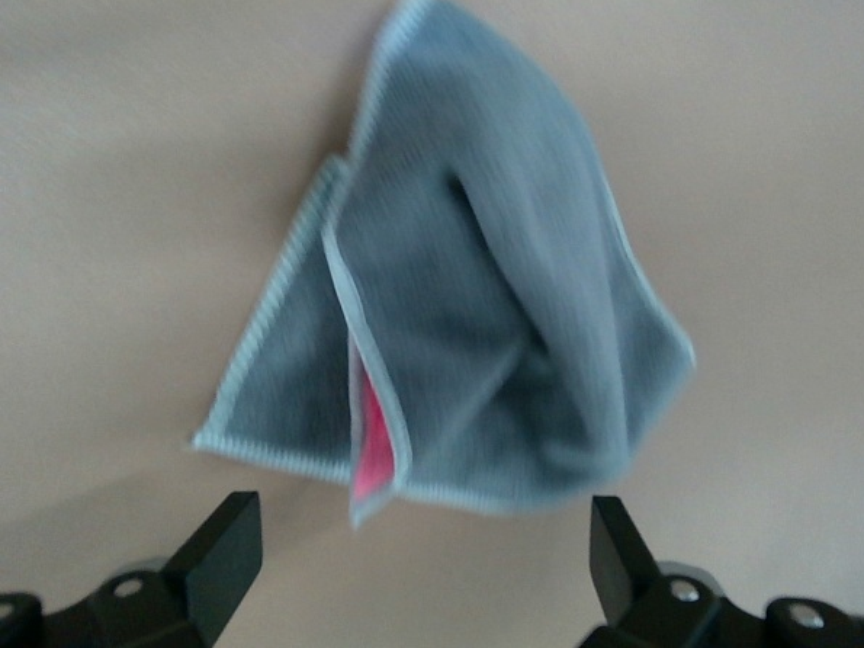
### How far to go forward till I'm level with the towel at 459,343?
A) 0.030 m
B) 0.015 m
A

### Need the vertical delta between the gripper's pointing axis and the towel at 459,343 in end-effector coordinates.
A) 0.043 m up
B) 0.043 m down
A

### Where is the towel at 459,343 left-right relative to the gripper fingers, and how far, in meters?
0.008 m to the right.

